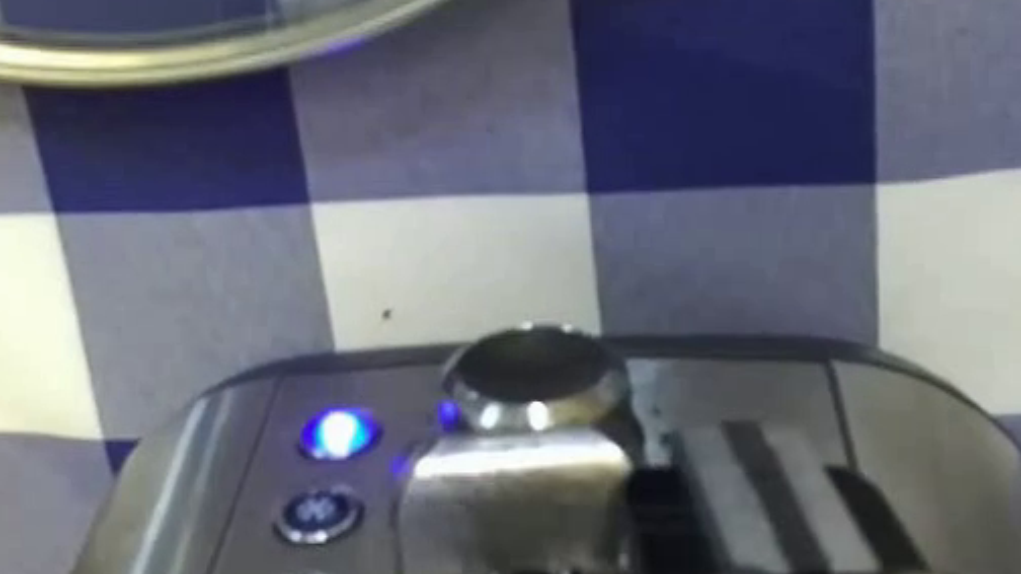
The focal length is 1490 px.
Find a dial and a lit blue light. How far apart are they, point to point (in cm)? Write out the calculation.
Dial: pixel (537, 378), depth: about 18.6 cm
Lit blue light: pixel (341, 435), depth: about 21.1 cm
Offset across the image: about 2.8 cm
Depth offset = 21.1 - 18.6 = 2.5 cm
Distance = sqrt(offset across the image^2 + depth offset^2) = sqrt(2.8^2 + 2.5^2) = 3.8 cm
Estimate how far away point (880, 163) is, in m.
0.22
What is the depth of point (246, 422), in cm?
22.3
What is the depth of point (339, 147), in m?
0.23
